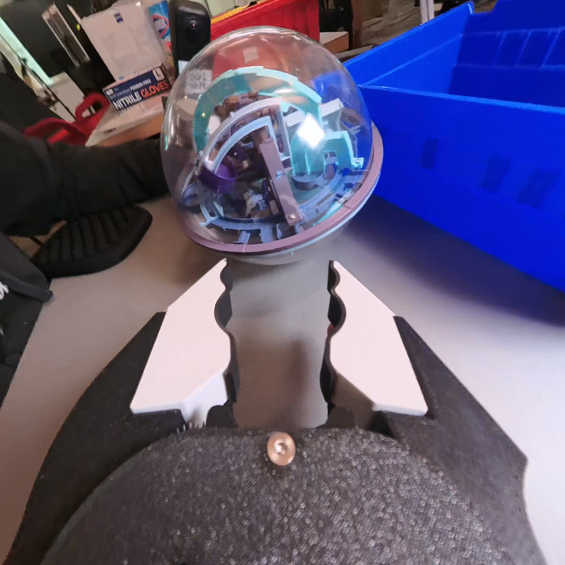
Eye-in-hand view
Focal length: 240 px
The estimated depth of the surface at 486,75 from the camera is 27.3 centimeters.
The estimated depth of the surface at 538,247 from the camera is 14.8 centimeters.
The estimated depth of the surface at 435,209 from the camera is 20.1 centimeters.
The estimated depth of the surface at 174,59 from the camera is 29.3 centimeters.
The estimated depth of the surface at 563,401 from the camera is 12.2 centimeters.
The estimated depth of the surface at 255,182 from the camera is 13.5 centimeters.
